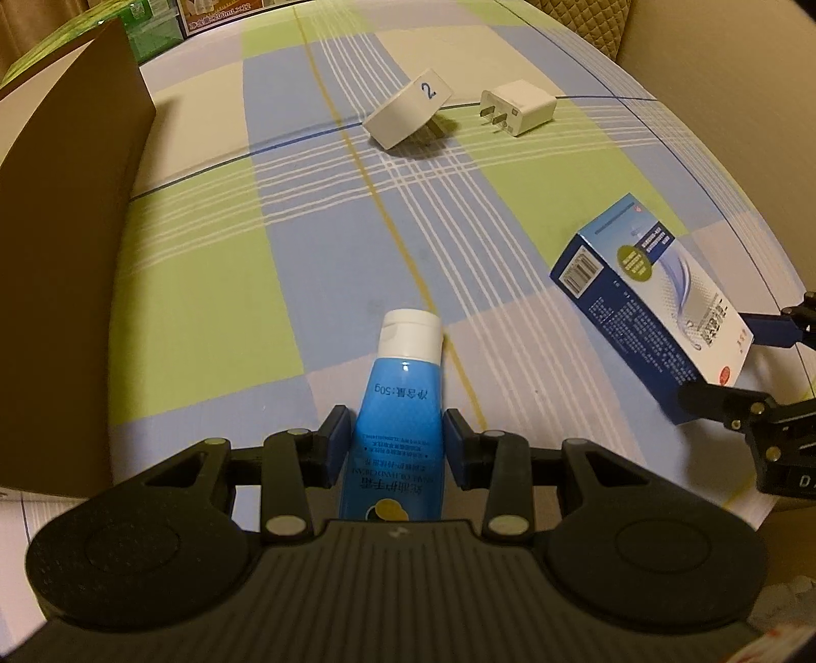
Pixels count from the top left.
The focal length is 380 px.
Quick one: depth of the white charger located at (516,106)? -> 24.1 cm
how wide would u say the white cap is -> 2.6 cm
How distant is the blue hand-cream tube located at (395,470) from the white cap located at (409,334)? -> 5.6 cm
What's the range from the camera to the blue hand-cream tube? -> 12.9 cm
